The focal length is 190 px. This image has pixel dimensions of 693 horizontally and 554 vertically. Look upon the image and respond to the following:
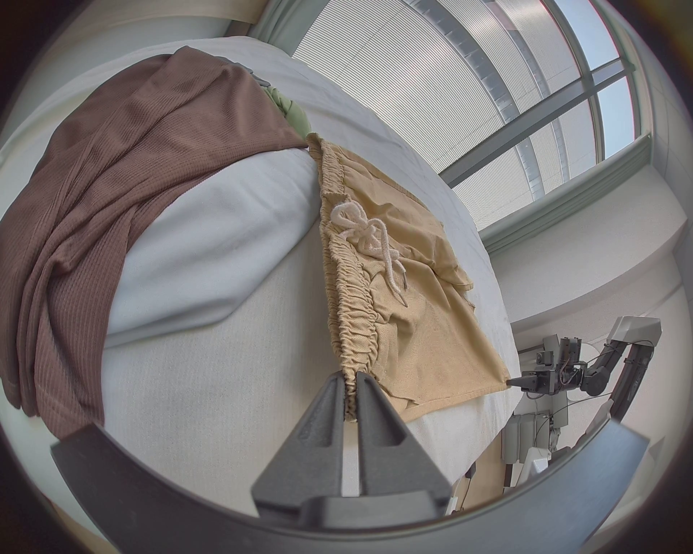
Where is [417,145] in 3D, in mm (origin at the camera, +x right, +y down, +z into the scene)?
(489, -920, 1089)

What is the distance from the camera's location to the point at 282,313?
15.3cm

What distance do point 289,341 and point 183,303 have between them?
85 millimetres

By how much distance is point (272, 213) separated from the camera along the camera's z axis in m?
0.154

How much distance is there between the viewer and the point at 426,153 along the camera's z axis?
1142 mm

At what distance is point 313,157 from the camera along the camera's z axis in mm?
208

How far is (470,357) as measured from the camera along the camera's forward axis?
29.7 cm

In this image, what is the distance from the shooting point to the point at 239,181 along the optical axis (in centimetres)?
12.8

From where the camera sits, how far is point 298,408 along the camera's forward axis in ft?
0.413

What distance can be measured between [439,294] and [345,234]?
0.222 meters

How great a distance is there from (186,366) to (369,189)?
251mm

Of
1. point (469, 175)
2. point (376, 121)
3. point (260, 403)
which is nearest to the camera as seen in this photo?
point (260, 403)

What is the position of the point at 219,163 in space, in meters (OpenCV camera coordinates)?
(-0.101, -0.091, 0.117)

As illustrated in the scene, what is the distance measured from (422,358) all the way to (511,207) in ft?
6.375

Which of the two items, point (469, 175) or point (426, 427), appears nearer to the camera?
point (426, 427)

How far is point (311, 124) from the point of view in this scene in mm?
310

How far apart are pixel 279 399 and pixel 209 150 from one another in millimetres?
205

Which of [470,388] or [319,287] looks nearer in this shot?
[319,287]

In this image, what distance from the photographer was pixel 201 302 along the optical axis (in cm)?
10.4

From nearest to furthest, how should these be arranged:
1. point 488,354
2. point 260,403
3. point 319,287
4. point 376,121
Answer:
point 260,403 → point 319,287 → point 488,354 → point 376,121

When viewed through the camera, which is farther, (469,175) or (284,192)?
(469,175)

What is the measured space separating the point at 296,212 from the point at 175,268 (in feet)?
0.397

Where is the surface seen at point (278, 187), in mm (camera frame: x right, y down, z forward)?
(-65, -86, 161)
